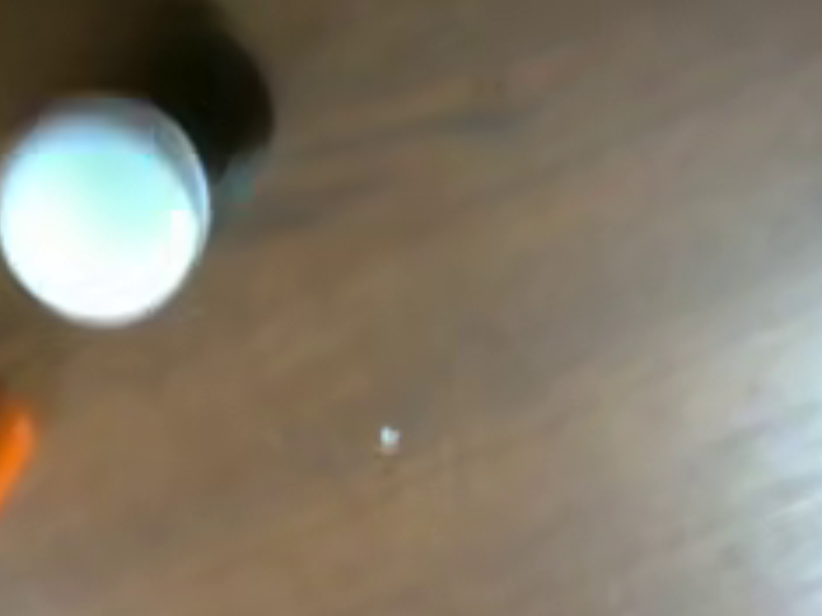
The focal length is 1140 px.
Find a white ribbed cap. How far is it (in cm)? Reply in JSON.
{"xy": [103, 180], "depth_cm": 16.1}
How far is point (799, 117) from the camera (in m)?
0.258
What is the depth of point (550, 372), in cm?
28.6
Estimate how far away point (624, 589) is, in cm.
31.0
